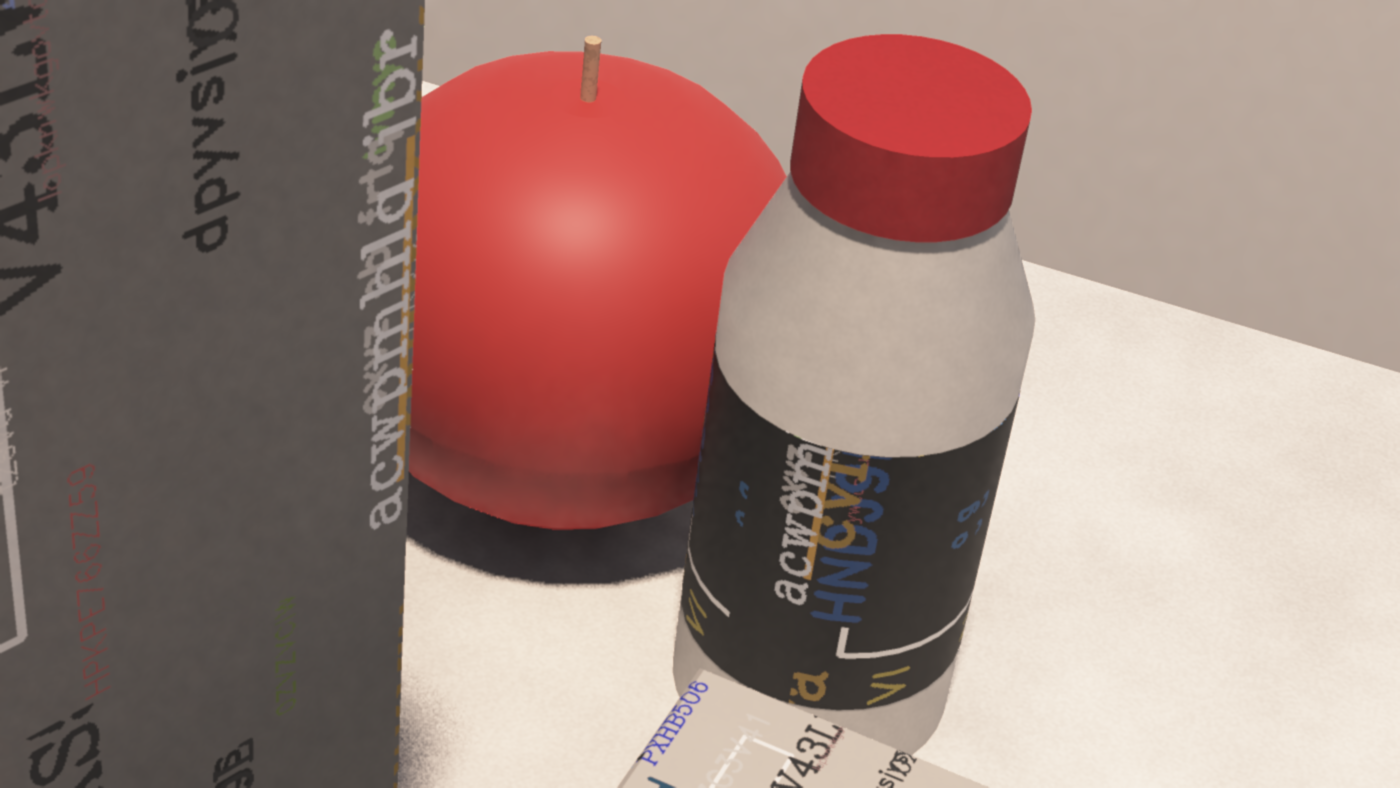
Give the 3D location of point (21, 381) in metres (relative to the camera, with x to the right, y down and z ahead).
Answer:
(-0.061, -0.001, 0.216)

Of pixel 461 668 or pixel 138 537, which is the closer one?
pixel 138 537

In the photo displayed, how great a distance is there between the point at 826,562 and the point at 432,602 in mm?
78

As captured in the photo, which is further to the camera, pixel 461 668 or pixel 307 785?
pixel 461 668

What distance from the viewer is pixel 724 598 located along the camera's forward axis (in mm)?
347

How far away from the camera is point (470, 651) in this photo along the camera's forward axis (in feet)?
1.225

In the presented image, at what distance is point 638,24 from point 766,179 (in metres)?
0.436

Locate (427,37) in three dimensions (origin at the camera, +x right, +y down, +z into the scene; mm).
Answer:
(-95, -124, 832)

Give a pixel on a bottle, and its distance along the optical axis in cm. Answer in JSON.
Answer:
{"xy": [863, 393], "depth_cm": 31.4}

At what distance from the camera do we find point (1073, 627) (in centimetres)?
39.2

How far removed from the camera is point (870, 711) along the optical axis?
0.352 m

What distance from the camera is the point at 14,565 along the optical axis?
0.228m

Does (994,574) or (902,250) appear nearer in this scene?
(902,250)

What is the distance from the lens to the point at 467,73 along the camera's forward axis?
1.246 ft

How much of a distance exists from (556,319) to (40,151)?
5.91 inches

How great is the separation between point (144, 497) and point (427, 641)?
14.1cm

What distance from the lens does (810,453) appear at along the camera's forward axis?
322 millimetres

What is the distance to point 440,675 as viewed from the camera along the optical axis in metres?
0.369
